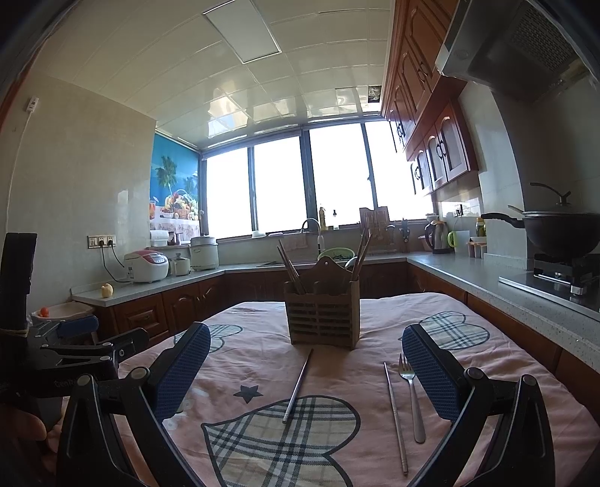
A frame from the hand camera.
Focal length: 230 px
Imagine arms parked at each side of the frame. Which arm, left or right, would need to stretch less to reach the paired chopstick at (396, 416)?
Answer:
right
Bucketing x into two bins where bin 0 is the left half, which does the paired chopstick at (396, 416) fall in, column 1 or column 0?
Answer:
column 1
